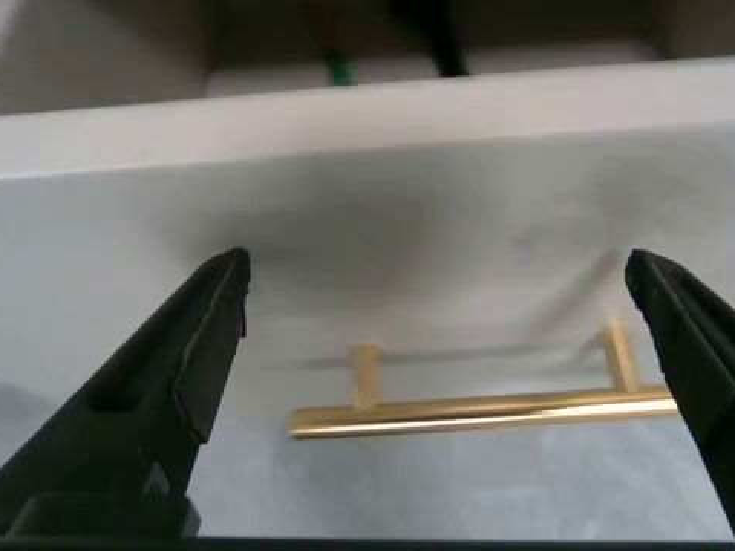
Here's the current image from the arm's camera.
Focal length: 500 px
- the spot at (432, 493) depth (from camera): 59.5 centimeters.
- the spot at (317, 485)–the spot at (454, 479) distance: 16.7 centimeters.
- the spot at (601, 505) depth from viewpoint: 55.5 centimeters.
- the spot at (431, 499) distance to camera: 59.2 centimeters.
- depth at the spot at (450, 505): 58.5 centimeters.
